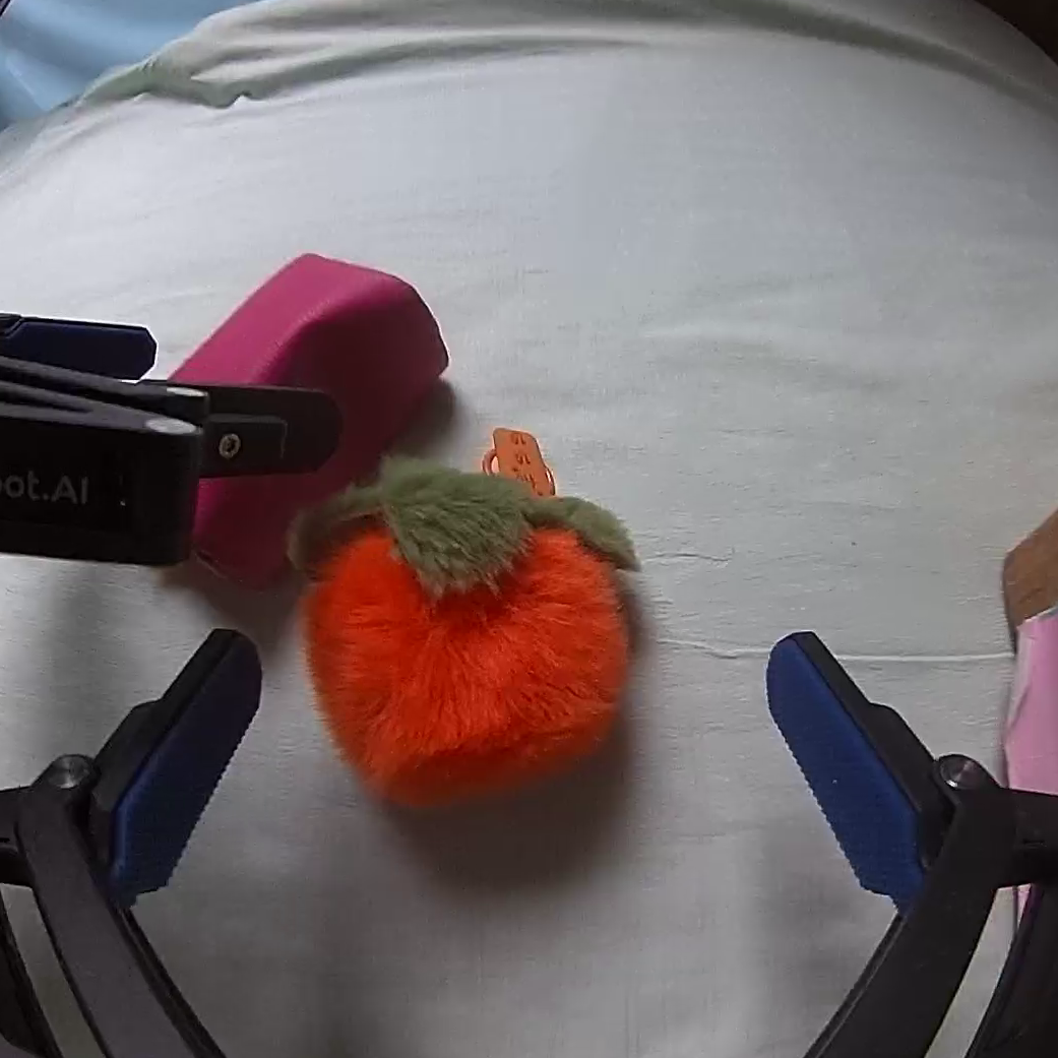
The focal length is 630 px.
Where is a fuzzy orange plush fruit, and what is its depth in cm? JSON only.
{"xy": [469, 649], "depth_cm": 11.3}
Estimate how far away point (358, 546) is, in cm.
12.7
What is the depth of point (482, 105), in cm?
30.4
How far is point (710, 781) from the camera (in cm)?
13.7
